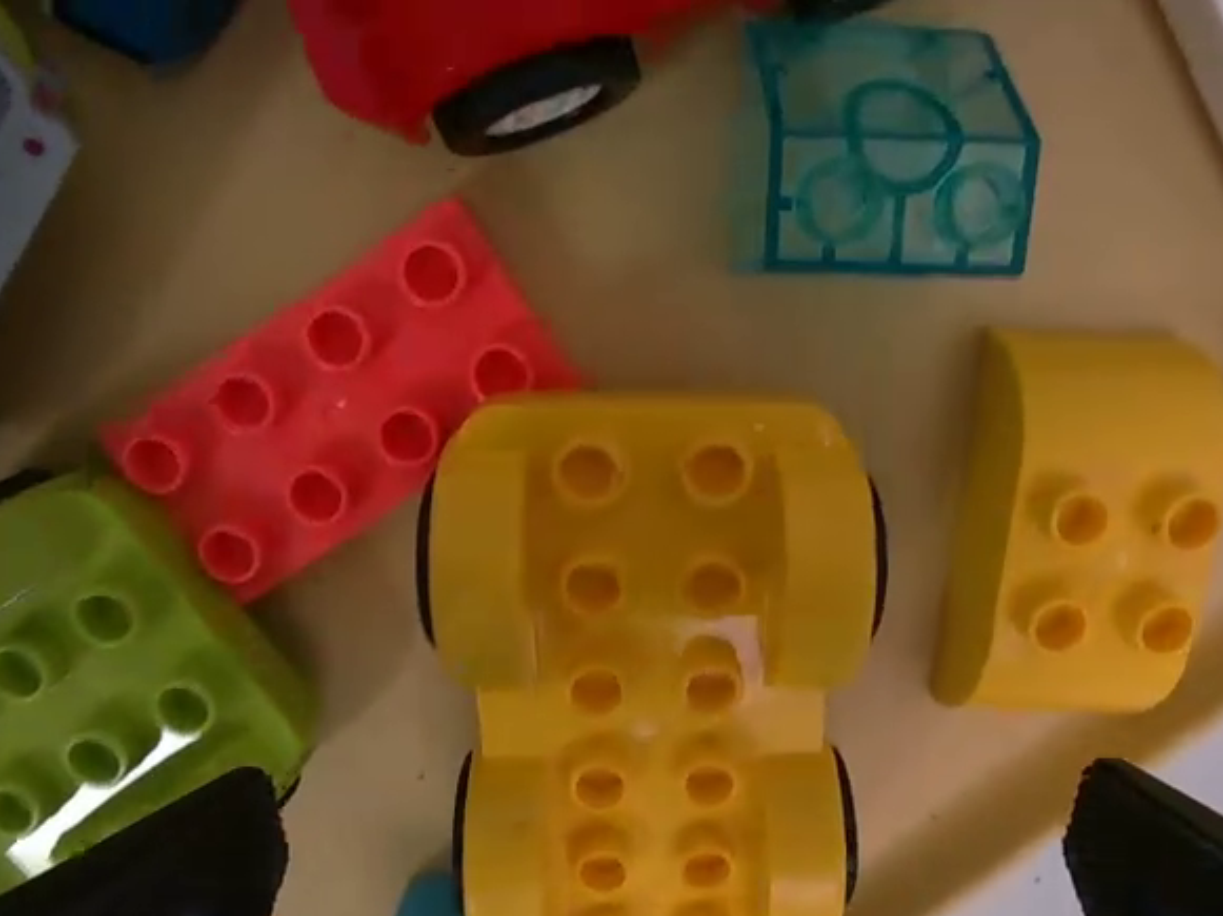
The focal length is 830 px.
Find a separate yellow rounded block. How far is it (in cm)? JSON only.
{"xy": [1118, 516], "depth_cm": 11.7}
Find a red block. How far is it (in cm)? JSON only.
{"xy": [344, 388], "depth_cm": 11.8}
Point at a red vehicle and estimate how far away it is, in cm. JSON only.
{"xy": [457, 64], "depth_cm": 9.0}
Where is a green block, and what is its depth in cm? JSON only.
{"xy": [121, 674], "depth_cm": 11.5}
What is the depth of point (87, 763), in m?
0.117
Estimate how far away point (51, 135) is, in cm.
9.5
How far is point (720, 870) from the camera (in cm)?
12.9
